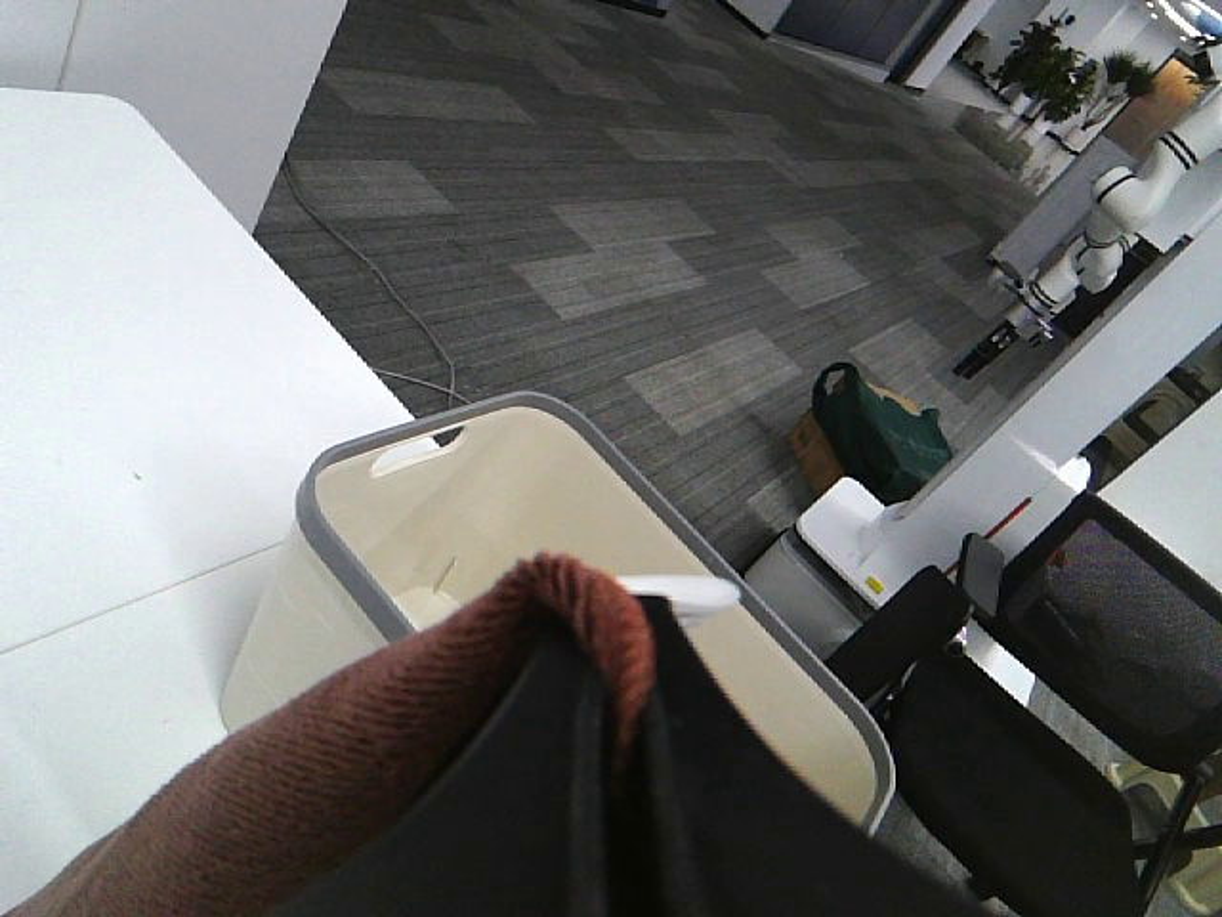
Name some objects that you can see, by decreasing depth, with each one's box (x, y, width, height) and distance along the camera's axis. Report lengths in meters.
1. green potted plant: [991, 21, 69, 71]; 6.840 m
2. green potted plant: [1035, 46, 63, 78]; 6.653 m
3. green potted plant: [1067, 52, 88, 91]; 6.362 m
4. brown cardboard box: [790, 411, 54, 86]; 2.763 m
5. dark green bag: [811, 363, 142, 141]; 2.538 m
6. black office chair: [829, 495, 393, 422]; 1.573 m
7. beige storage bin: [221, 394, 673, 433]; 0.666 m

